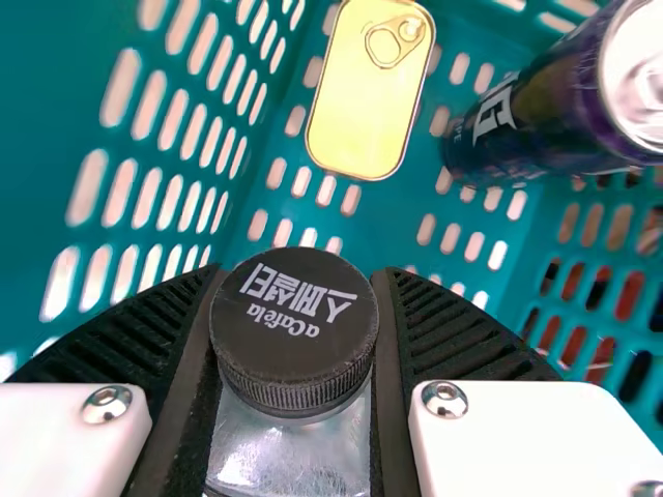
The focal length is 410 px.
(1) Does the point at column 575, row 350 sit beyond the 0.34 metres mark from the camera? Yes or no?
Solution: No.
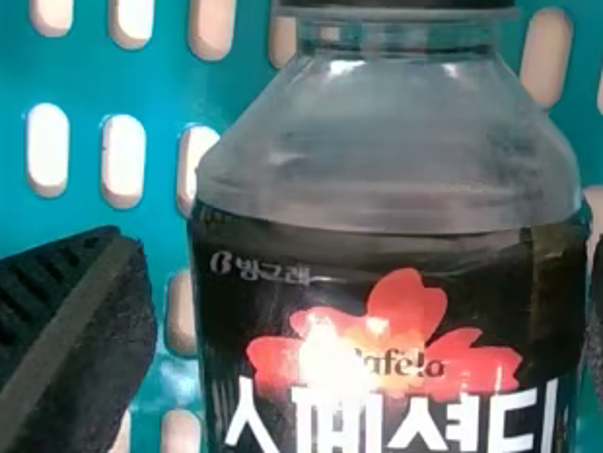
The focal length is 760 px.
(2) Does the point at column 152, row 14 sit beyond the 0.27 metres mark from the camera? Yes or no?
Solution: No.
